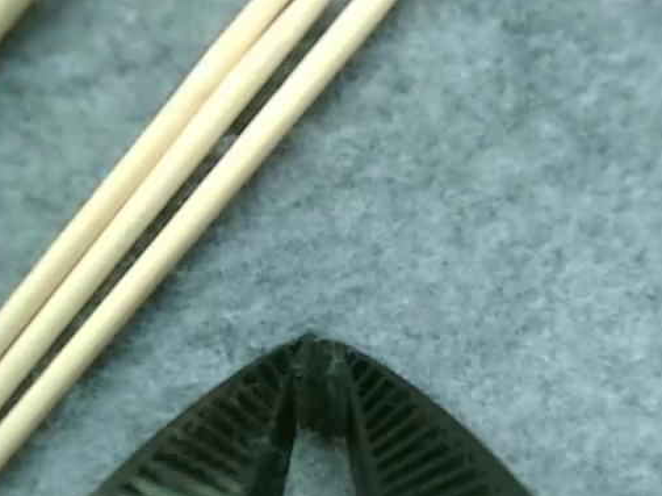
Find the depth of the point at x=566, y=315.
11.1 cm, roughly.
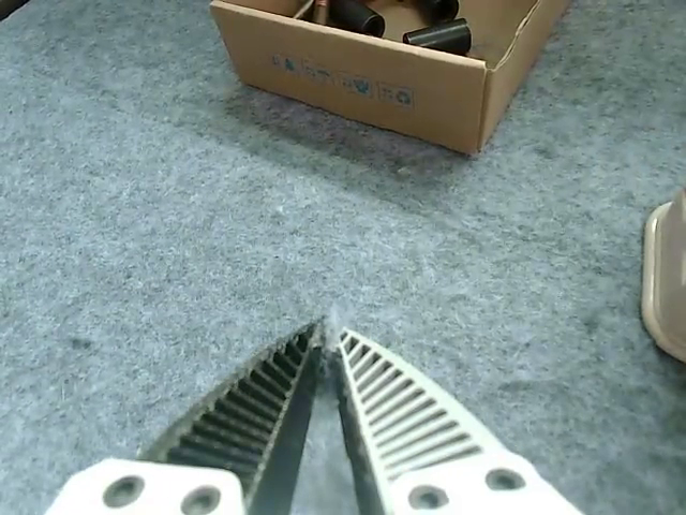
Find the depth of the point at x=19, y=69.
33.6 cm, roughly.
